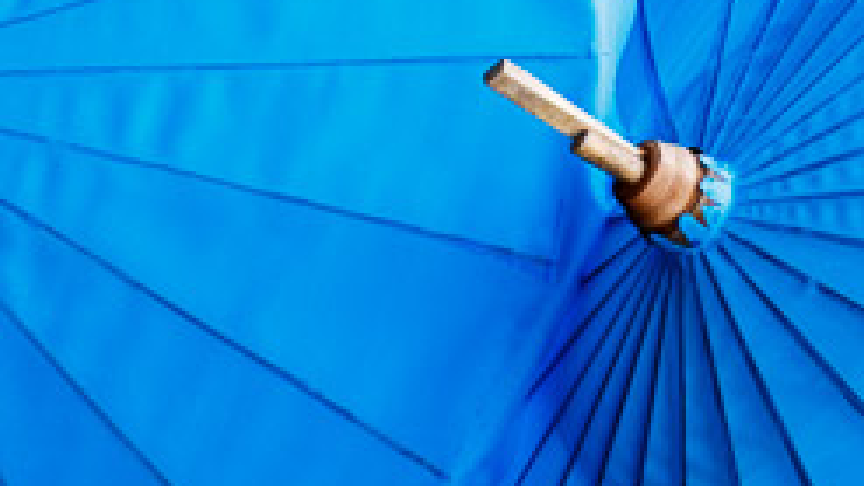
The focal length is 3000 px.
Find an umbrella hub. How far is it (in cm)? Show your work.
Pixel: (631, 169)
Endpoints: (487, 71), (722, 222)
Size in the image = sqrt((722 - 487)^2 + (222 - 71)^2) = 279 px
Real size: about 4.5 cm
Depth = focal length * real size / size in the image = 3000 * 4.5 / 279 = 48.4 cm
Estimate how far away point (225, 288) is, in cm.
51.3
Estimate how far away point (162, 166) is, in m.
0.52
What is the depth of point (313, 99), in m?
0.52
